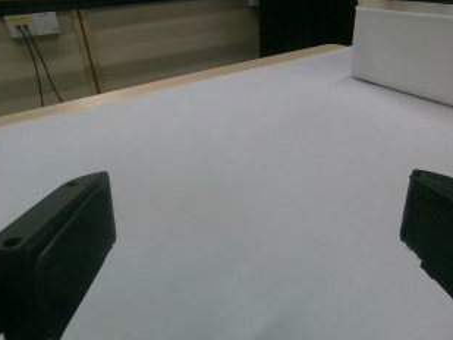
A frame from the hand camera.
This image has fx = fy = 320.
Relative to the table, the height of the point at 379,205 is 0 cm.
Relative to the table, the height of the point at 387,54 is 4 cm.
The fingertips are 9 cm off the table.
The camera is 16 cm above the table.
